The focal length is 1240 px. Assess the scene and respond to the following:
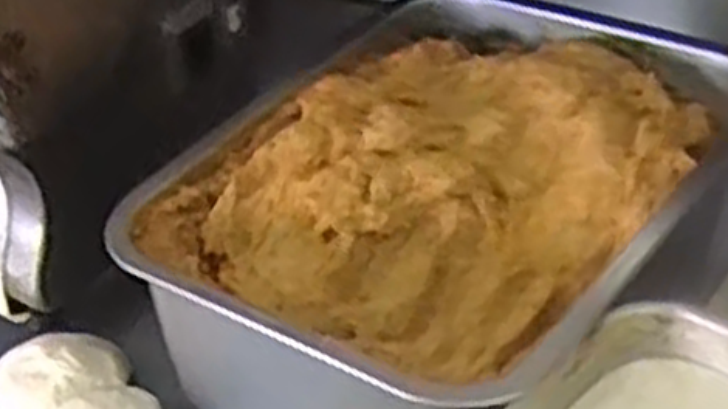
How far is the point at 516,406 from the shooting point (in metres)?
0.56

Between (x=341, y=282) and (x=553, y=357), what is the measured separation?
14.1 centimetres

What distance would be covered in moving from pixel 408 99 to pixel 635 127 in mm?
134

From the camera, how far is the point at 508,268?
0.71m

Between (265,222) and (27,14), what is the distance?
181mm

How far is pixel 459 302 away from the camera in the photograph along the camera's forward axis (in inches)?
27.47

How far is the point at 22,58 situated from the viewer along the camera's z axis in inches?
27.63

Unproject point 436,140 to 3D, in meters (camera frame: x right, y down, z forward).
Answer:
(0.042, -0.037, 0.730)

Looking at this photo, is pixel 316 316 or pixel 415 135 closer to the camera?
pixel 316 316

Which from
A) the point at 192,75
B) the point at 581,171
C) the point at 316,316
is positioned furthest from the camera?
the point at 192,75

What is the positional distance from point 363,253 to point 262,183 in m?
0.07

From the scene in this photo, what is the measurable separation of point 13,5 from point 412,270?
0.27 metres

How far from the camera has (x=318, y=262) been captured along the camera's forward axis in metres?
0.69

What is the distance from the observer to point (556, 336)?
1.939 feet

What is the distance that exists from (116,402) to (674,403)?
320mm

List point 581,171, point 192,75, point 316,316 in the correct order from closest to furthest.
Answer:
point 316,316, point 581,171, point 192,75

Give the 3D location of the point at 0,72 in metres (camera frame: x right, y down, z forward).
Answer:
(-0.202, -0.074, 0.678)

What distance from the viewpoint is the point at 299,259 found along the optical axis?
69.4 cm

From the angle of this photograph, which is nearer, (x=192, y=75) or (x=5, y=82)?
(x=5, y=82)

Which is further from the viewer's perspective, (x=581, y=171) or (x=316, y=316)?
(x=581, y=171)

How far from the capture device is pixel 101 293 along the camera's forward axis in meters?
0.84

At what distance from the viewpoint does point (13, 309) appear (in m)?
0.82

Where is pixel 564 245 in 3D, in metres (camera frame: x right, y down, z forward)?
(0.113, 0.023, 0.709)
